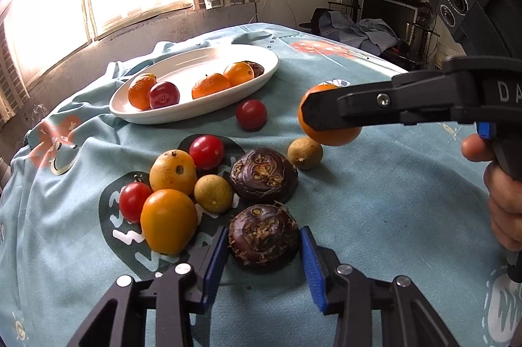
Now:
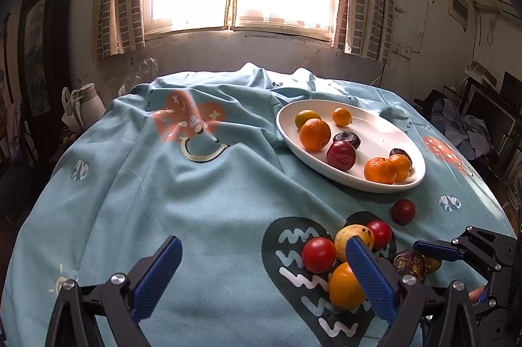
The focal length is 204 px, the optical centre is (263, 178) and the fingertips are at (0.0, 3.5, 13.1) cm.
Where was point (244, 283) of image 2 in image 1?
[91, 257]
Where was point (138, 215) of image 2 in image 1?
[27, 239]
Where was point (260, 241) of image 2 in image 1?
[97, 213]
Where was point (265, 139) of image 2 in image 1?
[103, 123]
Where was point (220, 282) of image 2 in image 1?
[77, 264]
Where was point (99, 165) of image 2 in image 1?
[6, 218]
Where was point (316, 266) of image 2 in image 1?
[132, 215]
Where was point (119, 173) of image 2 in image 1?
[18, 216]
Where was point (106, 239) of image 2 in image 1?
[22, 272]
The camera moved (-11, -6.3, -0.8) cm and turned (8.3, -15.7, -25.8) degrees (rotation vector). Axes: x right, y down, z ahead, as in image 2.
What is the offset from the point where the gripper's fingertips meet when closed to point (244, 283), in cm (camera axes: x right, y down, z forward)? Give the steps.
In image 1: (91, 257)
Lens distortion: too large to triangulate
Depth by eye ~ 15.2 cm
Right of the camera ~ -1.5 cm
Down from the camera ~ 8.6 cm
From the fingertips = (right, down, depth) - fingertips = (-1.5, 8.6, 15.2) - (0.0, 3.5, 13.1) = (-1.5, 5.1, 2.1) cm
Between the fingers? no
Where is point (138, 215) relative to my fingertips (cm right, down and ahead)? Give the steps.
In image 1: (27, 239)
Lens distortion: too large to triangulate
Depth by eye ~ 17.4 cm
Right of the camera ~ -12.5 cm
Down from the camera ~ 3.7 cm
From the fingertips = (right, down, depth) - fingertips = (-12.5, 3.7, 17.4) - (0.0, 3.5, 13.1) = (-12.5, 0.2, 4.3) cm
Between the fingers? no
